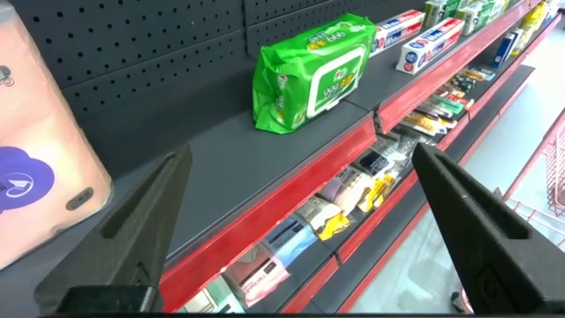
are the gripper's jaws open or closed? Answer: the gripper's jaws are open.
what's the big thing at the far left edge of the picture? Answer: it's a peach-coloured plastic pack with a purple patch on it.
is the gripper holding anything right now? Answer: no, there's nothing between its jaws.
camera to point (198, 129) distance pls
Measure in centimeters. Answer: approximately 42.3 cm
